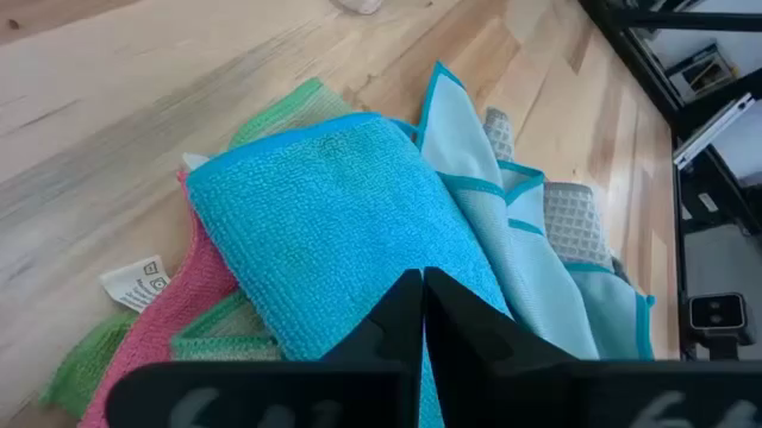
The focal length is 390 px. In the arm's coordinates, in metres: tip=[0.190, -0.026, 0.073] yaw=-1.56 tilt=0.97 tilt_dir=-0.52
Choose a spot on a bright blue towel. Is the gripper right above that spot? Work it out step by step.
Bright blue towel: pixel (345, 226)
Going straight down, the gripper lands at: (356, 306)
Gap right in the image ≈ -0.005 m
Gap up in the image ≈ 0.029 m
Image right, in the arm's axes = (cos(yaw), sin(yaw)) = (cos(-1.56), sin(-1.56)) = (0.011, -1.000)
Image up, in the arm's axes = (-sin(yaw), cos(yaw)) = (1.000, 0.011)
Move = gap right × image right + gap up × image up = -0.005 × (0.011, -1.000) + 0.029 × (1.000, 0.011) = (0.029, 0.005) m
Goal = tip + move = (0.190, -0.026) + (0.029, 0.005) = (0.219, -0.021) m
Distance to move = √(0.029² + 0.005²) = 0.029 m
Lined up (within 0.02 m)? 0.029 ≥ 0.02, so no
